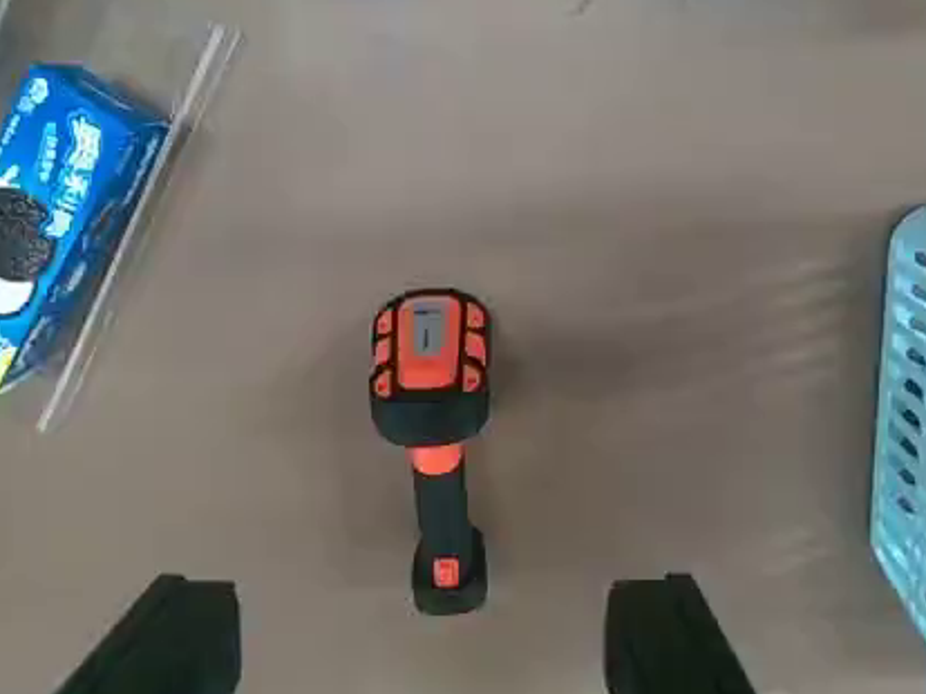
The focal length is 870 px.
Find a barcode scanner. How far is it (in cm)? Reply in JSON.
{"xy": [428, 388], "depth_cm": 48.5}
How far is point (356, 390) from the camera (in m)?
0.573
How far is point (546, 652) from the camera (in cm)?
63.2
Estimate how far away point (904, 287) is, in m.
0.520
